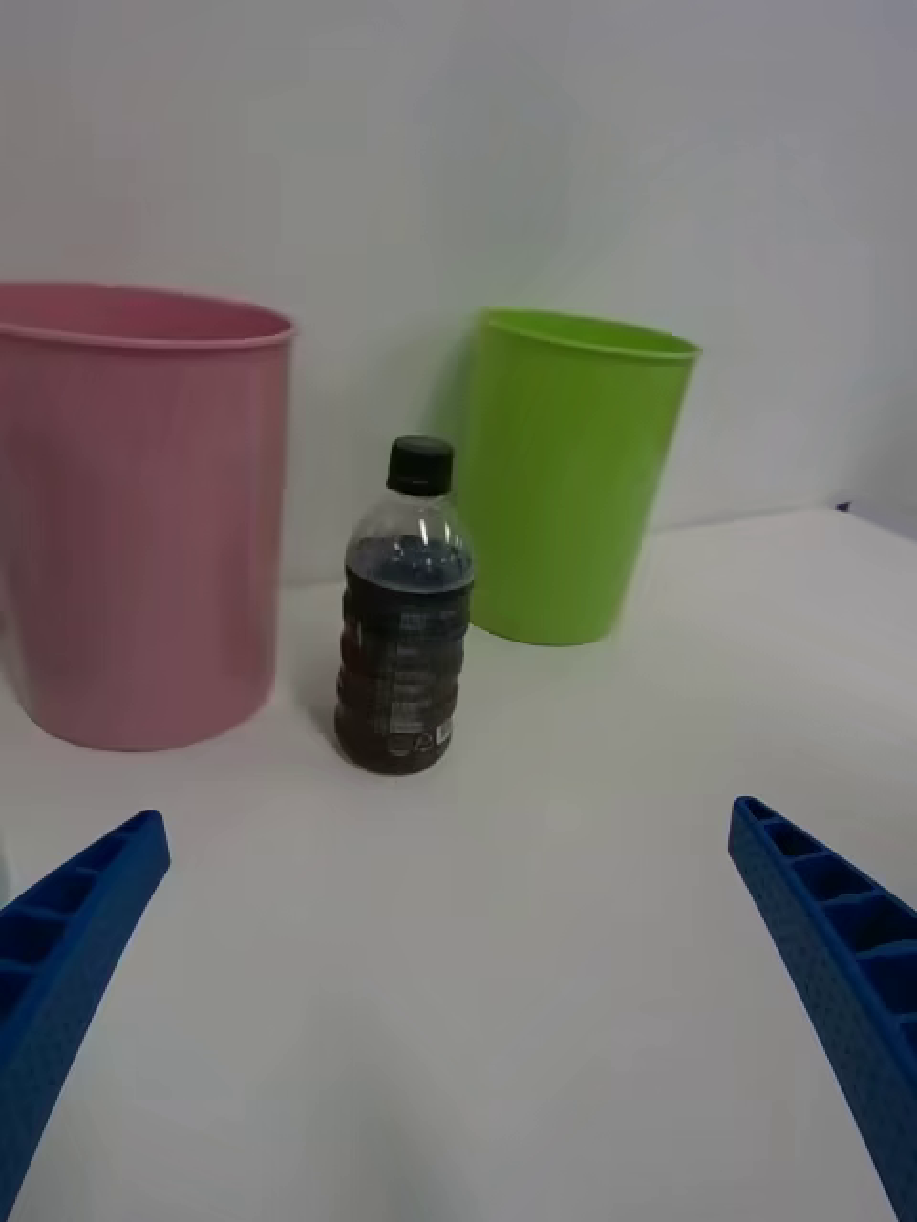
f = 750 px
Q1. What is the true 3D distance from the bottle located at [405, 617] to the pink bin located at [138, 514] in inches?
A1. 5.3

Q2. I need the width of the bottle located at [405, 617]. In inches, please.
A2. 2.6

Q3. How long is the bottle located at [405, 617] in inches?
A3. 7.3

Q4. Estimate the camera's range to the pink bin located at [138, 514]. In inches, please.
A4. 13.7

